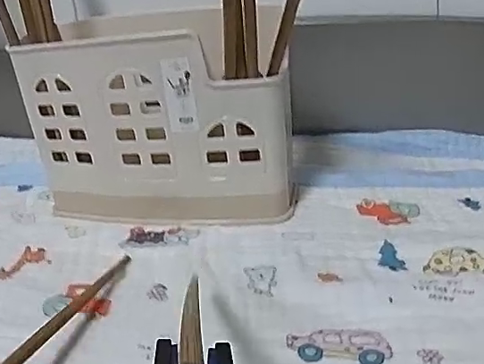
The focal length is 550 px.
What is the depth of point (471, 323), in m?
0.28
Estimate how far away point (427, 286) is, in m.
0.31
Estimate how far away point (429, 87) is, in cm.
43.9
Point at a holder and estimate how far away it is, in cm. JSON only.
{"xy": [139, 126], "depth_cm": 37.2}
